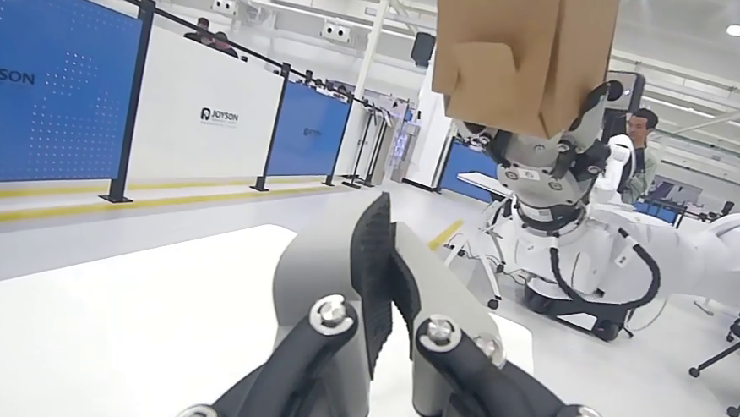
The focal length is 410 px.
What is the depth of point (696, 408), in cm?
209.4
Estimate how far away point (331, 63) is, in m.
6.25
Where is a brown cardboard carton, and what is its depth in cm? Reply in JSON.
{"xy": [522, 51], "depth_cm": 21.0}
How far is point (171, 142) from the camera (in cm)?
272.3
